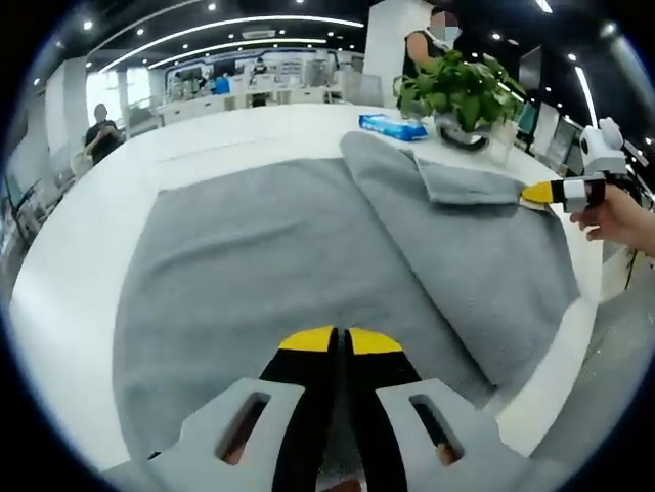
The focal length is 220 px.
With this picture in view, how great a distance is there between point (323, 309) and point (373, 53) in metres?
4.011

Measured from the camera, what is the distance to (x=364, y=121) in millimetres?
520

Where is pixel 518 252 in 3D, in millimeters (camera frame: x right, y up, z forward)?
(183, -15, 161)

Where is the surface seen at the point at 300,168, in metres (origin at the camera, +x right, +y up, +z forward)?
(-0.052, 0.099, 0.298)

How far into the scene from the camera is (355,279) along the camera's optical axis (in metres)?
0.158

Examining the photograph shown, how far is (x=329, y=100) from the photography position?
2366 mm

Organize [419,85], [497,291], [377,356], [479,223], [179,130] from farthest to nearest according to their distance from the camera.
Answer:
[179,130]
[419,85]
[479,223]
[497,291]
[377,356]

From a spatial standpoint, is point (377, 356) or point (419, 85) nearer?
point (377, 356)

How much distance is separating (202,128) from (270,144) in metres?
0.379

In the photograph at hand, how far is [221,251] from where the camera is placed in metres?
0.170

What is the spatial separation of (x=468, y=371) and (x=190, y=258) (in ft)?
0.758

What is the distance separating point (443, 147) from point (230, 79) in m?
2.976

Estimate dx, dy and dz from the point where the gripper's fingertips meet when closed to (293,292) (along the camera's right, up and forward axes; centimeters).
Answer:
(-2.8, 1.2, 2.3)

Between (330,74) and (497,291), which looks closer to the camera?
(497,291)

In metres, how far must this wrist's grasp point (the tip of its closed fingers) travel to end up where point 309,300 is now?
0.026

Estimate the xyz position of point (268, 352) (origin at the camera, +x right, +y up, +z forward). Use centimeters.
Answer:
(-4.0, -6.7, 11.1)

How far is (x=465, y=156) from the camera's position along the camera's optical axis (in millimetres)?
457

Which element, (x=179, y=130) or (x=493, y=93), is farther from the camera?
(x=179, y=130)

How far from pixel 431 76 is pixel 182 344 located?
2.316 feet

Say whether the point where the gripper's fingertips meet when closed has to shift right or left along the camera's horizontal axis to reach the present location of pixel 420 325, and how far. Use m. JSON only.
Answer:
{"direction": "right", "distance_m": 0.058}

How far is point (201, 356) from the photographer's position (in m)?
0.100

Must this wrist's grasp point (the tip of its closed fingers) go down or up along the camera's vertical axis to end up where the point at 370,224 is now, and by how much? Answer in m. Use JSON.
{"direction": "up", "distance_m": 0.063}

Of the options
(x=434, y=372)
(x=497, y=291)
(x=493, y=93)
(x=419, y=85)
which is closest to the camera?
(x=434, y=372)

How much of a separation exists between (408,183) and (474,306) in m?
0.157

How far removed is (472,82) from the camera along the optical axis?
1.173 feet

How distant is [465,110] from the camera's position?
0.388 metres

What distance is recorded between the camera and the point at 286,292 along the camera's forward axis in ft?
0.481
